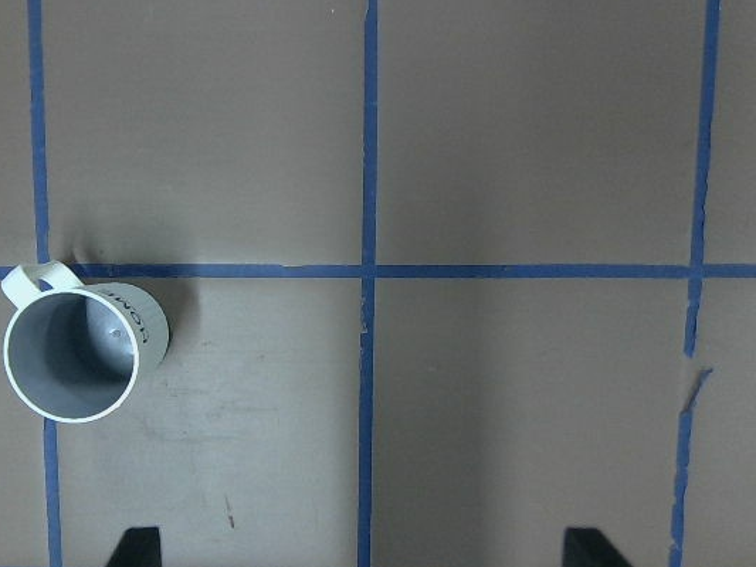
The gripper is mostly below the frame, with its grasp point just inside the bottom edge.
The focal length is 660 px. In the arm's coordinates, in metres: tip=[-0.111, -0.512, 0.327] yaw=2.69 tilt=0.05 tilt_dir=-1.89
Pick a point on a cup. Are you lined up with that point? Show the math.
Cup: pixel (80, 346)
Spot straight below the gripper: (329, 356)
Offset right in the image ≈ -0.187 m
Offset up in the image ≈ 0.013 m
Image right, in the arm's axes = (cos(yaw), sin(yaw)) = (cos(2.69), sin(2.69)) = (-0.900, 0.436)
Image up, in the arm's axes = (-sin(yaw), cos(yaw)) = (-0.436, -0.900)
Move = offset right * image right + offset up * image up = -0.187 * (-0.900, 0.436) + 0.013 * (-0.436, -0.900) = (0.163, -0.093) m
Target = tip + move = (-0.111, -0.512) + (0.163, -0.093) = (0.052, -0.605) m
Distance to move = sqrt(0.163^2 + (-0.093)^2) = 0.188 m
Lined up (within 0.02 m)? 0.188 >= 0.02, so no
